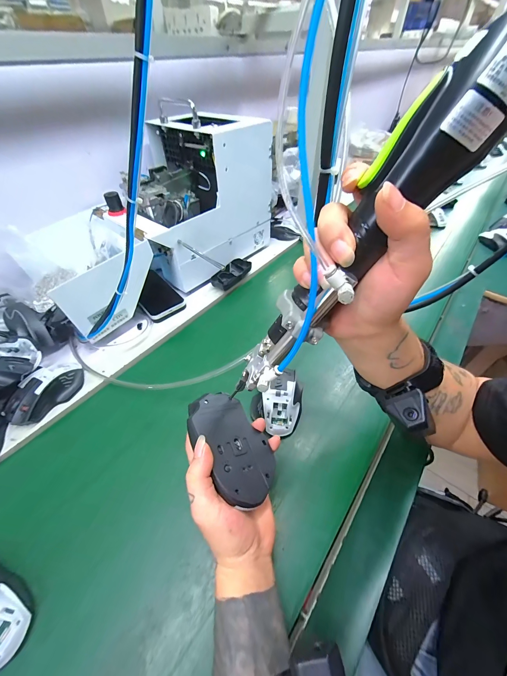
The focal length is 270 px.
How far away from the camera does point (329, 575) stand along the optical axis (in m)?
0.282

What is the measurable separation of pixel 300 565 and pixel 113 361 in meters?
0.413

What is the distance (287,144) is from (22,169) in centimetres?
64.9

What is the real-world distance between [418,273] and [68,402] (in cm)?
49.9

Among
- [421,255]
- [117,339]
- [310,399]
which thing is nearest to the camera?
[421,255]

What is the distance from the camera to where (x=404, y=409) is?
228 mm

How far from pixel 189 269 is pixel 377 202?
0.516 meters

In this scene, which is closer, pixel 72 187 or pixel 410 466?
pixel 410 466

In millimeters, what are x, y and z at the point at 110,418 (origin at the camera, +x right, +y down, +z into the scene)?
(-215, 122, 405)

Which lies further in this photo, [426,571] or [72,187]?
[72,187]

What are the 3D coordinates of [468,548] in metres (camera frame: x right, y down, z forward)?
(0.281, 0.274, 0.351)

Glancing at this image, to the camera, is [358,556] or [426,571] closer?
[358,556]

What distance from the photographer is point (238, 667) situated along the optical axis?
19.6 cm

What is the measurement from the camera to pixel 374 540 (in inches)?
11.94

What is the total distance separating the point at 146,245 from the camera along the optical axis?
0.473 meters

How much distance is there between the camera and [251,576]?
22.8 centimetres

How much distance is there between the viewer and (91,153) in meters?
0.548

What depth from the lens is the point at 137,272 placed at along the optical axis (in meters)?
0.487

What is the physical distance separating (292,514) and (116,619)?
0.205 m

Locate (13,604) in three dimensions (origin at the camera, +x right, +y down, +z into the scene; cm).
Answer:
(-23.7, 26.3, 26.6)

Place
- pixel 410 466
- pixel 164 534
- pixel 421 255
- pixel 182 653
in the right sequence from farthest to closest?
pixel 410 466, pixel 164 534, pixel 182 653, pixel 421 255

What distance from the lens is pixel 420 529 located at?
0.377m

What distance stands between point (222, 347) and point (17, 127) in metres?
0.538
